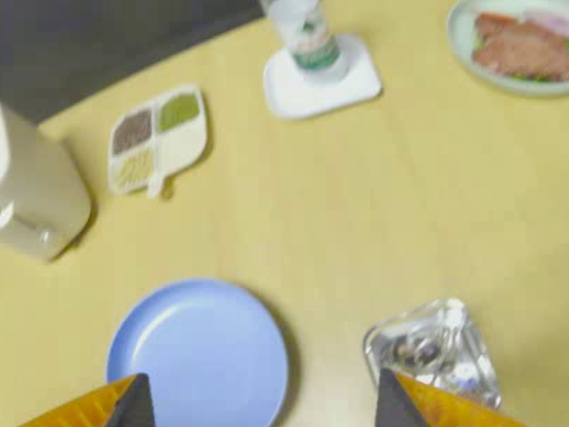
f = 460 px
From the viewpoint of this photo, the round blue plate at (199, 366) is 16.7 inches away.
The distance from point (461, 426) to the cream toaster at (15, 181) is 21.6 inches.
The distance from the camera to the white square coaster at (323, 98) is 21.1 inches.
Of the cream toaster at (15, 181) and point (461, 426), the one in front from the camera's view is point (461, 426).
A straight line from the divided snack tray at (157, 139) to the white square coaster at (323, 98) would be 9.2 inches long.
The divided snack tray at (157, 139) lies at roughly 23.5 inches from the camera.
